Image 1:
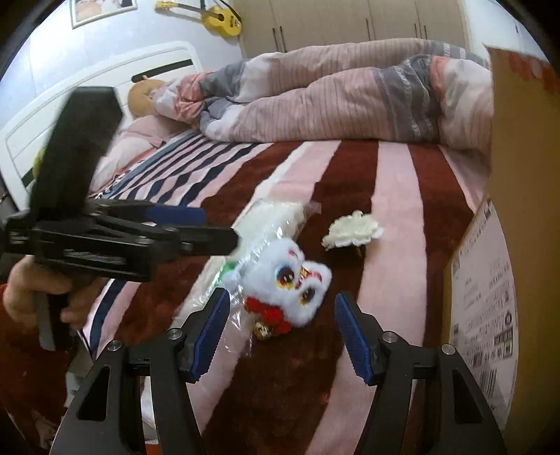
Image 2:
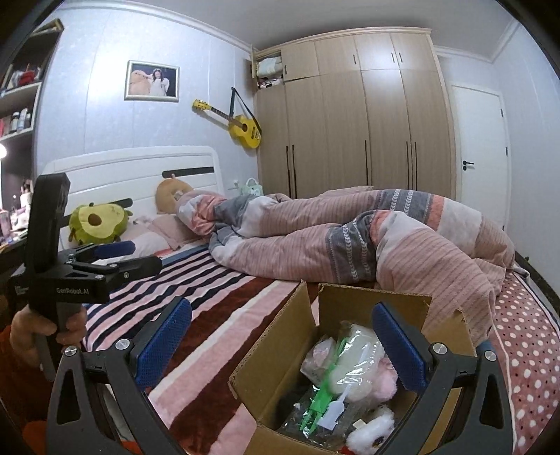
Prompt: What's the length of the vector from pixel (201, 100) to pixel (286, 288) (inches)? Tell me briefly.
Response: Roughly 75.2 inches in a straight line.

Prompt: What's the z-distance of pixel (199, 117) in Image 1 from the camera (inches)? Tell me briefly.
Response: 25.7 inches from the camera.

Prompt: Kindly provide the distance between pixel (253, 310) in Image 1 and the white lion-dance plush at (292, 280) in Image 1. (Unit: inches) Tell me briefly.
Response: approx 1.3 inches

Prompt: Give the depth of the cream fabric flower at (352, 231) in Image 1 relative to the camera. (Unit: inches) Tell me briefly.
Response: Somewhere near 6.6 inches.

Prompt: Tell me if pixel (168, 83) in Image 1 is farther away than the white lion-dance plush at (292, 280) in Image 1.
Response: yes

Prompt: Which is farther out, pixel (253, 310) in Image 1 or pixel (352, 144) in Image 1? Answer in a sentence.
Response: That's pixel (352, 144) in Image 1.

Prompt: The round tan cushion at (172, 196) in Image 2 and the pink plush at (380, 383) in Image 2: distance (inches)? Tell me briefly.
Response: About 58.2 inches, straight-line.

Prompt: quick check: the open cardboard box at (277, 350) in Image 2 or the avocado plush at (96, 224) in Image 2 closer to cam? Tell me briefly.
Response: The open cardboard box.

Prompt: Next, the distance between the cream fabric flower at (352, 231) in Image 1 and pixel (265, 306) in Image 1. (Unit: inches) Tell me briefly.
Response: Somewhere around 3.5 inches.

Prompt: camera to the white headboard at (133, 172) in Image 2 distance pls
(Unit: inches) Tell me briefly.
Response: Estimated at 43.8 inches.

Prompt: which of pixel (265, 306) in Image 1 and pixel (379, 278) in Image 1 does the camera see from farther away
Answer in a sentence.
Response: That would be pixel (379, 278) in Image 1.

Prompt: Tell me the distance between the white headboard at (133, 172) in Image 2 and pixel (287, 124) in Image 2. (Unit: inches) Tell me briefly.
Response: approx 66.1 inches

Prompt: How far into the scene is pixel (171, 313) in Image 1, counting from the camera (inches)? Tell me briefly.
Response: Roughly 7.2 inches.

